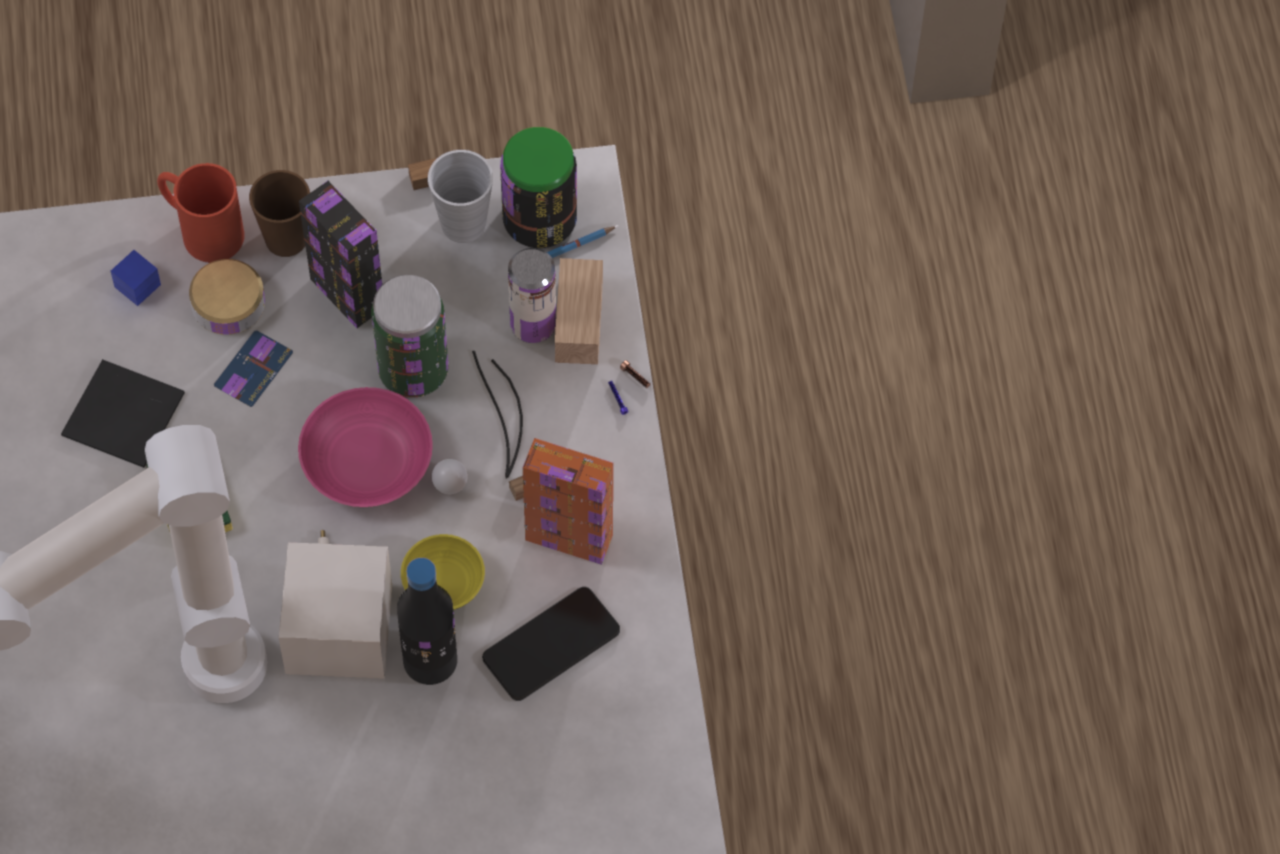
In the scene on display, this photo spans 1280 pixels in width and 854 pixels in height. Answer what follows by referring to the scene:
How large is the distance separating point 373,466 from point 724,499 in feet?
3.673

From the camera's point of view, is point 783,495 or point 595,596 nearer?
point 595,596

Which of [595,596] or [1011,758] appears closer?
[595,596]

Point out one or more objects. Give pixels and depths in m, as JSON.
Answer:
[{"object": "card", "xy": [253, 368], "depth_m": 4.026}, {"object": "box", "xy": [568, 501], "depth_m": 3.804}]

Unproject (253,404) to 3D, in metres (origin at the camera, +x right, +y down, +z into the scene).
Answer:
(-0.440, -0.026, 4.005)

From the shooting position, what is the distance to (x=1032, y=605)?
493.3cm

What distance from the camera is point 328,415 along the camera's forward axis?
397.7cm

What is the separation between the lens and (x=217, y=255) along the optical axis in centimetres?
407.7

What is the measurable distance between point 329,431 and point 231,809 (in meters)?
0.460

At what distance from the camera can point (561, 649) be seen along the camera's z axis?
12.671 ft

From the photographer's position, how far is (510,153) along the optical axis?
4.000m

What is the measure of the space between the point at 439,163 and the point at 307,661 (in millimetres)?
614

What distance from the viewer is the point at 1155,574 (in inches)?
195.16

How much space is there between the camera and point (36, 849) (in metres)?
3.757

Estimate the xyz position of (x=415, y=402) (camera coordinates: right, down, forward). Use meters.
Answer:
(-0.256, -0.028, 4.010)

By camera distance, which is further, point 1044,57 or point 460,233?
point 1044,57

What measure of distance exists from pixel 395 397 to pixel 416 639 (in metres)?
0.350

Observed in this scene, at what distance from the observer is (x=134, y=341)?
13.260 feet
